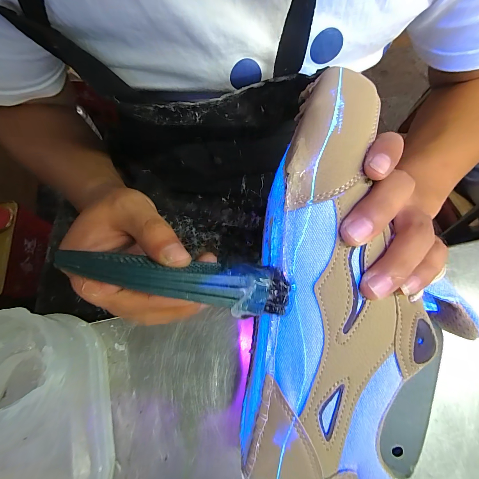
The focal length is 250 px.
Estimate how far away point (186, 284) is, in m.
0.14
